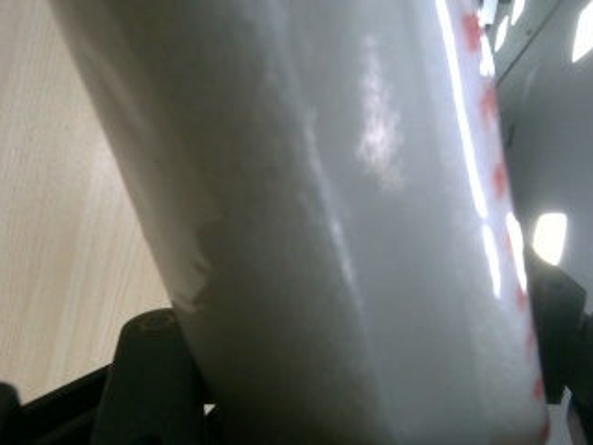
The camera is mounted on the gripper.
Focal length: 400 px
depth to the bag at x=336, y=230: 2.2 in
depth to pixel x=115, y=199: 9.6 in
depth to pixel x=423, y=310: 2.3 in
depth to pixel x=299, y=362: 2.4 in
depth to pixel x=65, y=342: 9.1 in
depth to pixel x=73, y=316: 9.1 in
